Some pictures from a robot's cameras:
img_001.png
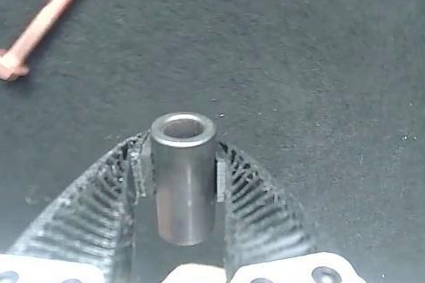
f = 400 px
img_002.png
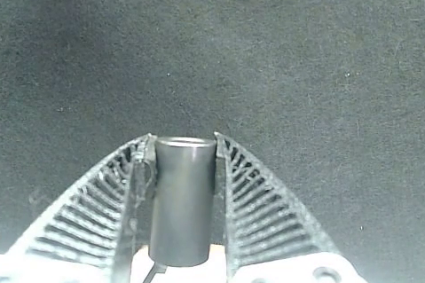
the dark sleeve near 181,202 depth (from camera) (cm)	12.1
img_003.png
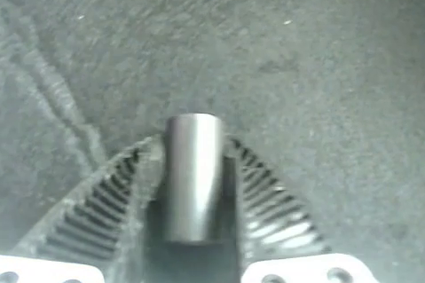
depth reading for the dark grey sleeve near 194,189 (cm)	10.5
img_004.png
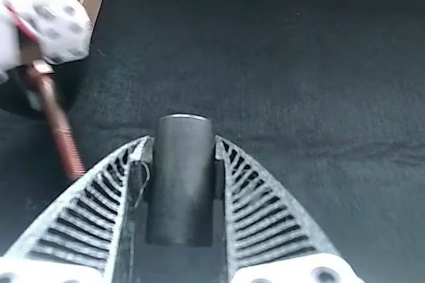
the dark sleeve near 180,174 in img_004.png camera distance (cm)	12.1
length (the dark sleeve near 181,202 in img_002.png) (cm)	3.9
